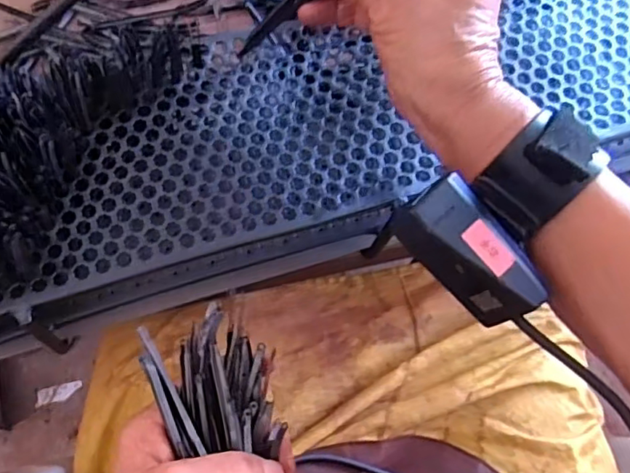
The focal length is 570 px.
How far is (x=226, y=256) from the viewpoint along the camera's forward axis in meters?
0.331

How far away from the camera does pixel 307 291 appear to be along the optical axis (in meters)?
0.475

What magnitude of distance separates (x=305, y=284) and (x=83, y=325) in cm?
19.7

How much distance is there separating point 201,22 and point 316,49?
0.129m

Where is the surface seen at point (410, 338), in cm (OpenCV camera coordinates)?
(7.0, 8.3, 45.9)

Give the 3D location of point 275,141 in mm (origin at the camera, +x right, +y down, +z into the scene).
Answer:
(-27, -54, 342)

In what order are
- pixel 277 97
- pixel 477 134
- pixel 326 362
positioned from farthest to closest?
pixel 326 362 > pixel 277 97 > pixel 477 134

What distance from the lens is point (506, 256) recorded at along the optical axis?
0.261m

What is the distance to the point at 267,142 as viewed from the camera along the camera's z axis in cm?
34.1

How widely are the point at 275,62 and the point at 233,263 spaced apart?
0.431 feet

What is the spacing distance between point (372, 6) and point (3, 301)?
233mm

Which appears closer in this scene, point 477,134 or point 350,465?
point 477,134

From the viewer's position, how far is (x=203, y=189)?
1.039 ft

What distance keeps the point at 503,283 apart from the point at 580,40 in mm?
225

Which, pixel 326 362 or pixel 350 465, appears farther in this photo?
pixel 326 362

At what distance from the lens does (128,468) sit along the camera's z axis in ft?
0.801

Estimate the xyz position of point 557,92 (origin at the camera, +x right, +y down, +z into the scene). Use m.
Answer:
(0.143, -0.085, 0.391)

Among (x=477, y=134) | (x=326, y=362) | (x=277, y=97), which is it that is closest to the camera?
(x=477, y=134)

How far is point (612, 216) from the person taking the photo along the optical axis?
0.867 ft

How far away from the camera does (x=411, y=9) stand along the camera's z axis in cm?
27.1

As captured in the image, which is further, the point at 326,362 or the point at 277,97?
the point at 326,362

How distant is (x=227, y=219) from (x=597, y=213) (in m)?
0.172

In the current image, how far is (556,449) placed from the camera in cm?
41.3
